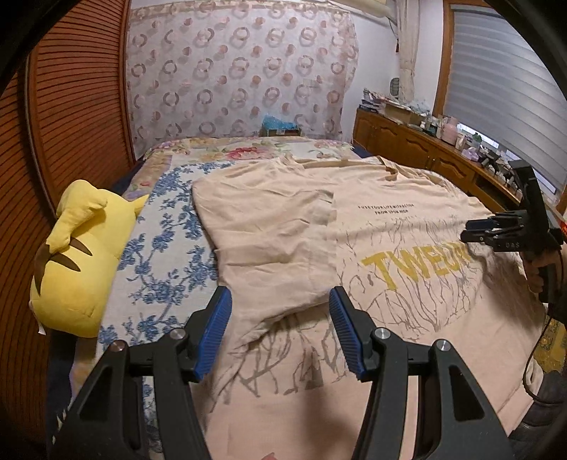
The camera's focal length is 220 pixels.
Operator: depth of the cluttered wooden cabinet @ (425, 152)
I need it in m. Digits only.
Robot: 1.305
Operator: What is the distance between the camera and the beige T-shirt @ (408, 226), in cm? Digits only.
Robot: 25.0
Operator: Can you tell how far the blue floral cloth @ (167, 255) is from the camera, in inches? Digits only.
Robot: 7.6
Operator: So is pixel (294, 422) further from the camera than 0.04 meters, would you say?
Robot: yes
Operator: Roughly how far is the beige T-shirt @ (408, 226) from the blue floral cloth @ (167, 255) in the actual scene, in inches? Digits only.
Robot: 11.2
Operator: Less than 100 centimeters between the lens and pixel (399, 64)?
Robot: no
